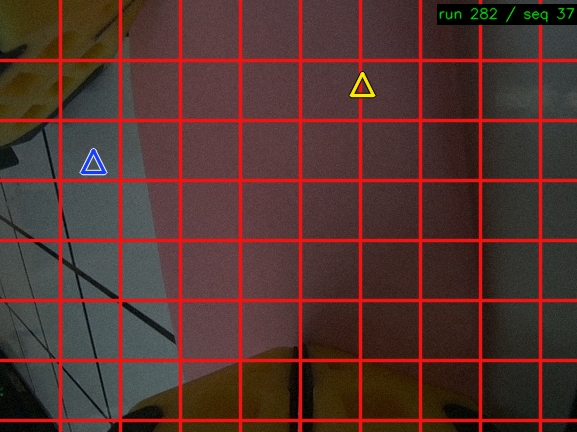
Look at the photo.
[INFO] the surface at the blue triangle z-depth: 144 millimetres
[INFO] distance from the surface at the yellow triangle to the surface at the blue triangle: 116 millimetres
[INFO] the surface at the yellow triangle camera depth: 64 millimetres
